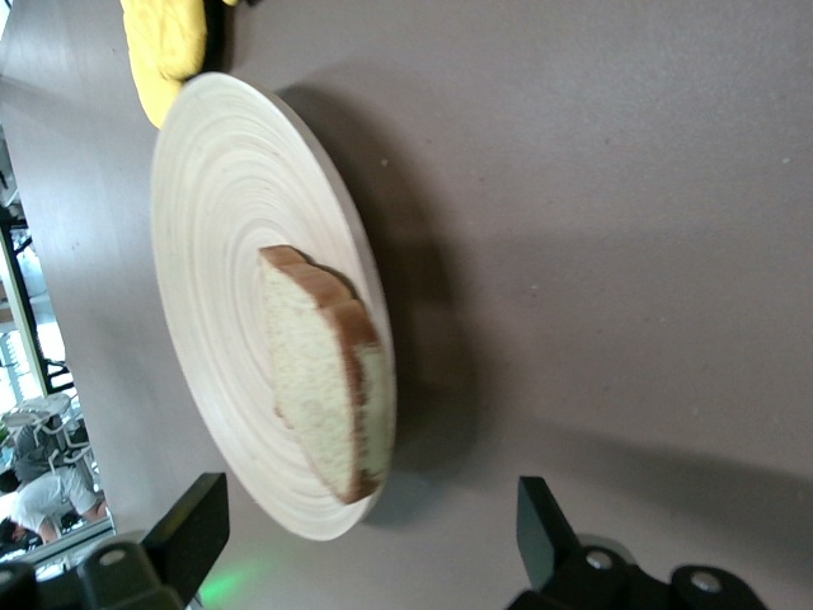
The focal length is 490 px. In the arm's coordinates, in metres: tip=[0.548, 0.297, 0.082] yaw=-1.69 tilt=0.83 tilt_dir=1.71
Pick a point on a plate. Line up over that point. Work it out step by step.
Plate: pixel (244, 178)
Where the gripper would land: (516, 402)
Error right in the picture ≈ -0.186 m
Error up in the picture ≈ 0.092 m
Picture right, in the arm's axes = (cos(yaw), sin(yaw)) = (cos(-1.69), sin(-1.69)) = (-0.119, -0.993)
Picture up, in the arm's axes = (-sin(yaw), cos(yaw)) = (0.993, -0.119)
Move = error right · picture right + error up · picture up = -0.186 · (-0.119, -0.993) + 0.092 · (0.993, -0.119) = (0.113, 0.174) m
Goal = tip + move = (0.548, 0.297) + (0.113, 0.174) = (0.661, 0.471) m
Length of the move = √(0.113² + 0.174²) = 0.207 m
Already lined up (within 0.02 m)? 0.207 ≥ 0.02, so no
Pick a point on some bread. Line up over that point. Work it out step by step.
Bread: pixel (323, 337)
Where the gripper would land: (516, 402)
Error right in the picture ≈ -0.062 m
Error up in the picture ≈ 0.030 m
Picture right, in the arm's axes = (cos(yaw), sin(yaw)) = (cos(-1.69), sin(-1.69)) = (-0.119, -0.993)
Picture up, in the arm's axes = (-sin(yaw), cos(yaw)) = (0.993, -0.119)
Move = error right · picture right + error up · picture up = -0.062 · (-0.119, -0.993) + 0.030 · (0.993, -0.119) = (0.037, 0.058) m
Goal = tip + move = (0.548, 0.297) + (0.037, 0.058) = (0.585, 0.355) m
Length of the move = √(0.037² + 0.058²) = 0.069 m
Already lined up (within 0.02 m)? 0.069 ≥ 0.02, so no
